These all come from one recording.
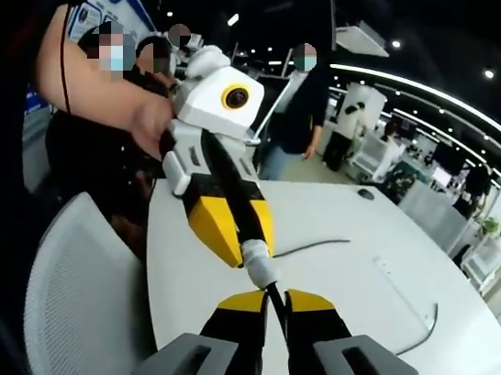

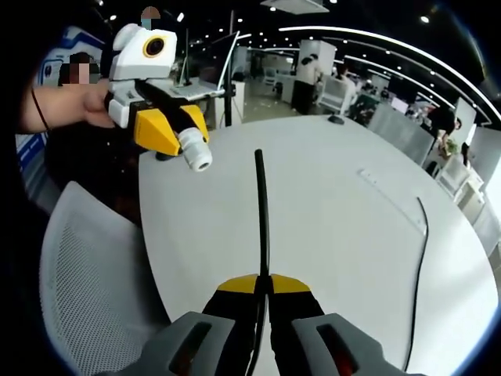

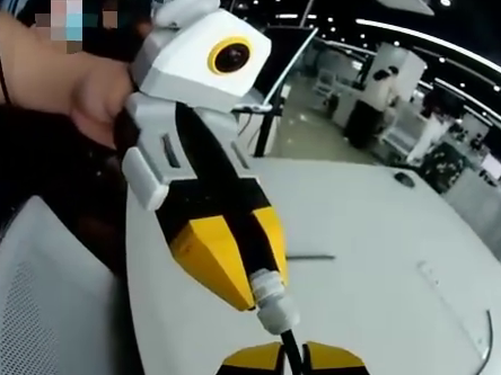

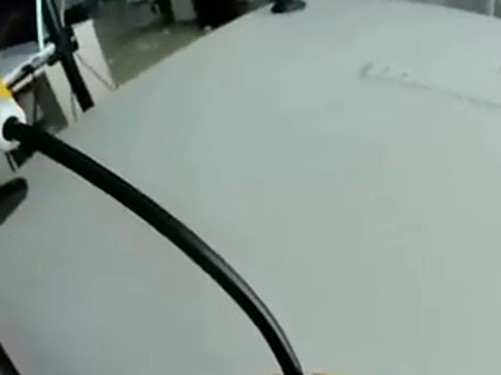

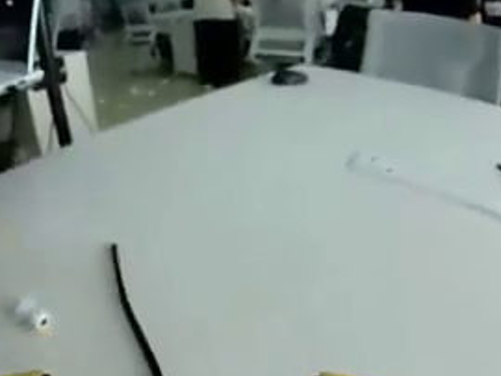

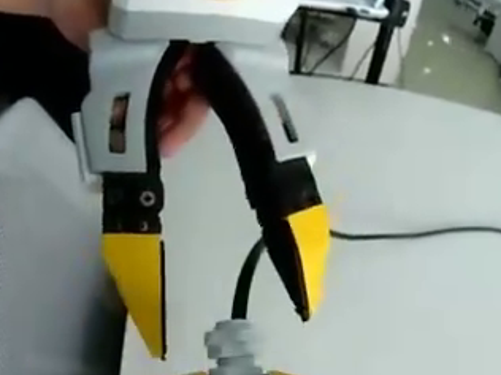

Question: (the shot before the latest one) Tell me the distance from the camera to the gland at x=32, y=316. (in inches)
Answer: It's about 11.9 inches away.

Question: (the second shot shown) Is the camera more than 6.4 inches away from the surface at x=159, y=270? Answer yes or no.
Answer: yes

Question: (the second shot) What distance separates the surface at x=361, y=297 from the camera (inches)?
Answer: Maybe 7.8 inches.

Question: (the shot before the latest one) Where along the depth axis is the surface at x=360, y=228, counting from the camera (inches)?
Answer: Around 17.3 inches.

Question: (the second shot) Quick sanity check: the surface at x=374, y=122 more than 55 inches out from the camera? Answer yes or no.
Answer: no

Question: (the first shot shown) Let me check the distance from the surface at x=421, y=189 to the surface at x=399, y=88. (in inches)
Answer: Roughly 186.2 inches in a straight line.

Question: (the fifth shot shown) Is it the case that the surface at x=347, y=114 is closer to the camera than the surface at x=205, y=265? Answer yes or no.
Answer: no

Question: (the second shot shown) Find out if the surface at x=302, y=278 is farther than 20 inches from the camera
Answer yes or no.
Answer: no

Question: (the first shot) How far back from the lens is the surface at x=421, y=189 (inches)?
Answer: I'd say 31.3 inches.

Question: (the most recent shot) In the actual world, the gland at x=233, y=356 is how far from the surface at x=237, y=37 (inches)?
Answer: 5.0 inches or so.

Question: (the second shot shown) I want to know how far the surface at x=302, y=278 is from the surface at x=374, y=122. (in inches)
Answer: Estimated: 42.2 inches.

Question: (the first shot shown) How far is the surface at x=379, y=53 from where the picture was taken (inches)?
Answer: 72.4 inches or so.

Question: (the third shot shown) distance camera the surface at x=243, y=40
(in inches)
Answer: Its depth is about 5.1 inches.

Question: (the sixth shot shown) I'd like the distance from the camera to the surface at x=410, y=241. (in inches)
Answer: The depth is 14.4 inches.

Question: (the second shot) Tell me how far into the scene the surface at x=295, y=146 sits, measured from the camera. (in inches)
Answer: That's 20.6 inches.

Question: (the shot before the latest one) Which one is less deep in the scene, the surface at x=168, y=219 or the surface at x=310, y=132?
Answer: The surface at x=168, y=219 sits closer.

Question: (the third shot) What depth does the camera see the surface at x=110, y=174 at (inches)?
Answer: I'd estimate 27.3 inches.

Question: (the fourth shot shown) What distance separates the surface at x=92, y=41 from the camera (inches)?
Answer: I'd estimate 69.4 inches.

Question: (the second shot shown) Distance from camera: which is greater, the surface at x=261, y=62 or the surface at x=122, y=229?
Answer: The surface at x=261, y=62 is deeper.

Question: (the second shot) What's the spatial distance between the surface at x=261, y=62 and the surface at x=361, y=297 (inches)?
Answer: Roughly 222.7 inches in a straight line.

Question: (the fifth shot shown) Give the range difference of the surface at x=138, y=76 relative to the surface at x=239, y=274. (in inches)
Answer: Estimated 157.1 inches.

